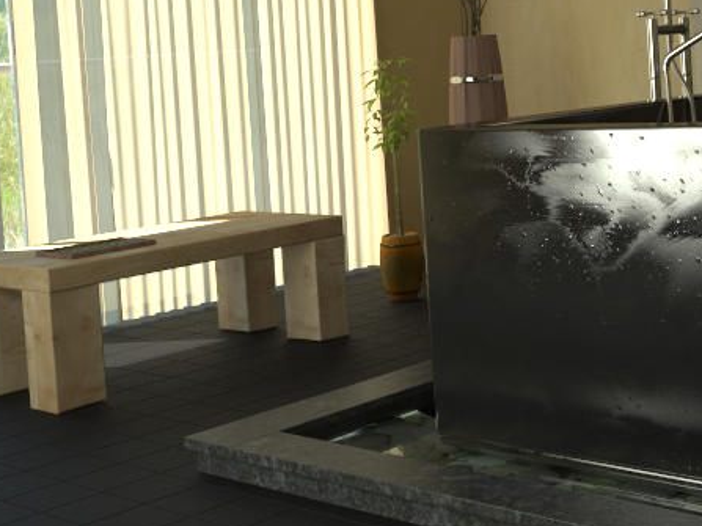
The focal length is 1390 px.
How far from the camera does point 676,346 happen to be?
2.75m

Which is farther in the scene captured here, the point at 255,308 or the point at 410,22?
the point at 410,22

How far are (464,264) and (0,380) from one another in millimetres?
1715

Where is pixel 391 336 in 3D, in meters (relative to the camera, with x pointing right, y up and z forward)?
(0.14, -0.24, 4.61)

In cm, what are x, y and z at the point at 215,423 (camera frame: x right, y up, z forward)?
(-35, -41, 371)

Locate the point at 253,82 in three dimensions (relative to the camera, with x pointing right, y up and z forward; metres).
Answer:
(-0.39, 0.72, 5.54)

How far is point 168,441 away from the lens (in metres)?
3.56

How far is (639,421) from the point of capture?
284 cm

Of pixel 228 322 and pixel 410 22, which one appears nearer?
pixel 228 322

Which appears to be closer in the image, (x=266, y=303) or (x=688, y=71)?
(x=688, y=71)

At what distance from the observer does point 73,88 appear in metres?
4.95

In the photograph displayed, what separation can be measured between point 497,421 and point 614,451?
0.31m

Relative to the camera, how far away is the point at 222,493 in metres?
3.11

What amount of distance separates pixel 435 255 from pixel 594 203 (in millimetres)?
470

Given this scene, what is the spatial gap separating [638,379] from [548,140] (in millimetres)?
523

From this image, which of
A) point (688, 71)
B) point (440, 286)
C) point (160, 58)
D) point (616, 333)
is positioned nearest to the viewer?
point (616, 333)

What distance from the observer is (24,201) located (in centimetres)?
511

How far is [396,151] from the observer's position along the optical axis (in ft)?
17.0

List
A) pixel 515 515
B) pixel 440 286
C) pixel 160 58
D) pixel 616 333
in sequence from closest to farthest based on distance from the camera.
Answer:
pixel 515 515 → pixel 616 333 → pixel 440 286 → pixel 160 58

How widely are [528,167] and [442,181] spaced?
252mm

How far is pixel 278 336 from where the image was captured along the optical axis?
476cm

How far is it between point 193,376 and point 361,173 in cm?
190

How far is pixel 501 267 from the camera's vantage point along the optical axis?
304 cm
